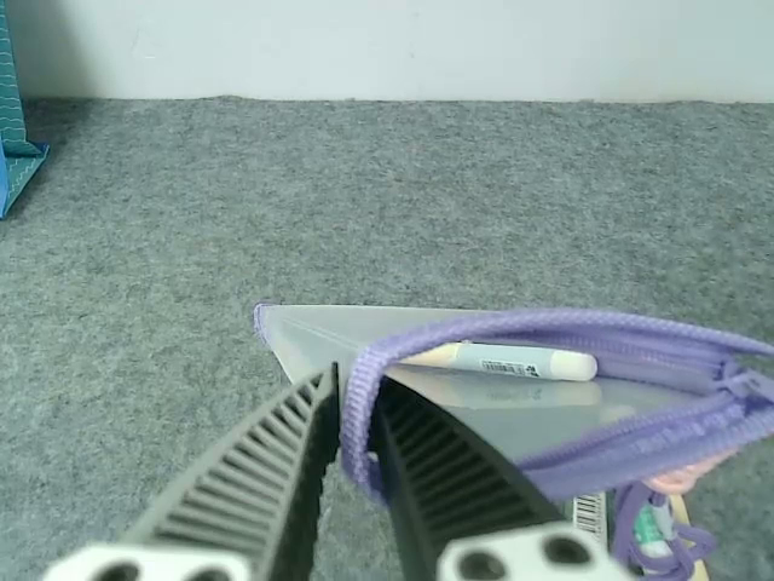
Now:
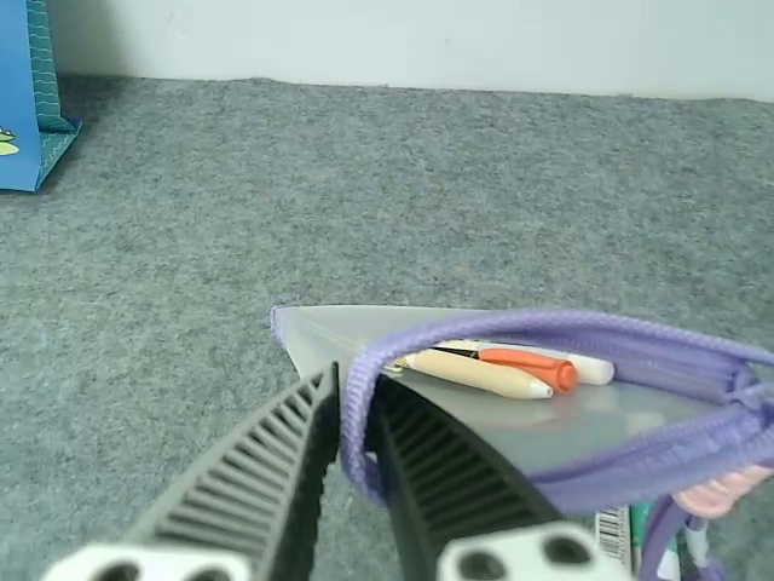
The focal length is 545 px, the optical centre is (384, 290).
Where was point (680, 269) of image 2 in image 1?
[644, 267]
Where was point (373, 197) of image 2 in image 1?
[343, 209]
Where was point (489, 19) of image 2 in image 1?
[450, 32]
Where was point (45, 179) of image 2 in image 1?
[13, 204]
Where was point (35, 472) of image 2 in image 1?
[10, 499]
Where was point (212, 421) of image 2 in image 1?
[188, 439]
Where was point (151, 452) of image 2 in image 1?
[127, 473]
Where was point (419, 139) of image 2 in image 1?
[387, 151]
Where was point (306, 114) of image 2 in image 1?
[275, 130]
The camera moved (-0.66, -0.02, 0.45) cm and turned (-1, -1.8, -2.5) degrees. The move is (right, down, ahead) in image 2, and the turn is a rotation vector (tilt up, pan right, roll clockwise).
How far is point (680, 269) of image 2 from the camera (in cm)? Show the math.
In image 1: (644, 267)
Lens distortion: small
Without the rotation = (644, 267) rotated by (1, 1.8, 2.5) degrees = (667, 269)
Parallax in x = 667 − 680 = -13 px
Pixels from centre = 667 − 384 = 283 px
Depth = (focal length × move right − pixels from centre × move ahead) ÷ parallax = (545 × (-0.66) − 283 × 0.45) ÷ (-13) = (-359.7 − 127.35) ÷ (-13) = -487.05 ÷ (-13) = 37.5 cm
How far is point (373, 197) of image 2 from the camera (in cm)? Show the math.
In image 1: (343, 209)
Lens distortion: small
Without the rotation = (343, 209) rotated by (1, 1.8, 2.5) degrees = (364, 198)
Parallax in x = 364 − 373 = -9 px, too small to triangulate
Depth ≈ 39.7 cm
